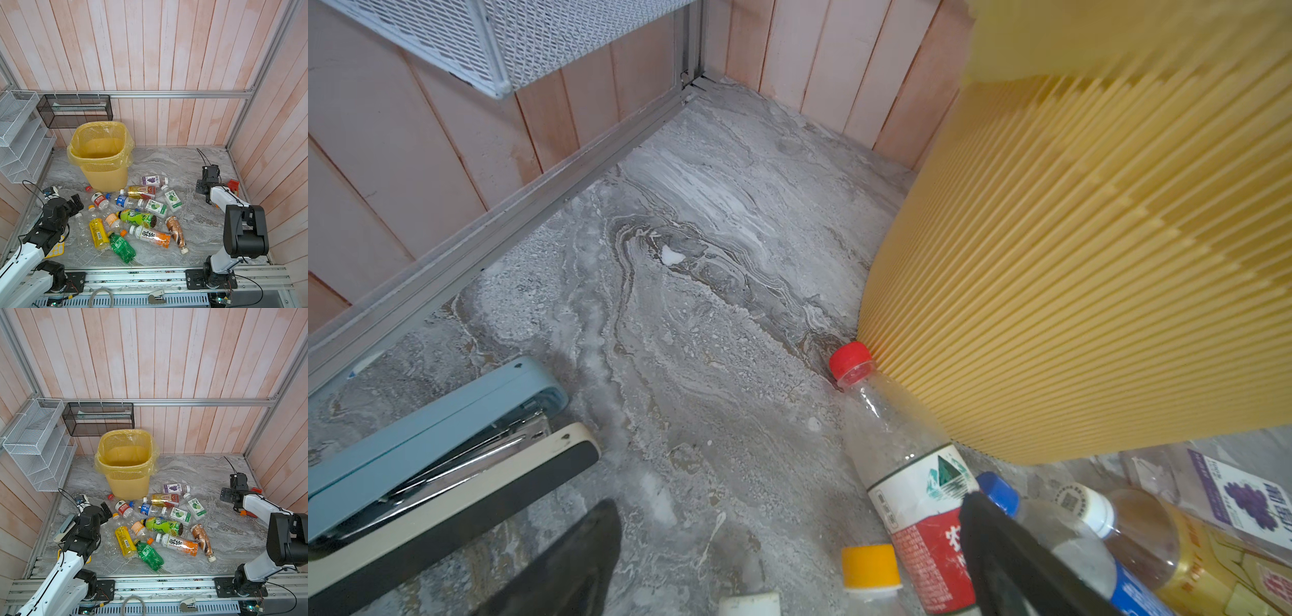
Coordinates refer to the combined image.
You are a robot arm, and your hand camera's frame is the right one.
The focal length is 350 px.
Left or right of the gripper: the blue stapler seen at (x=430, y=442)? left
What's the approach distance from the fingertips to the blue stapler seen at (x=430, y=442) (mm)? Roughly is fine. around 66 millimeters
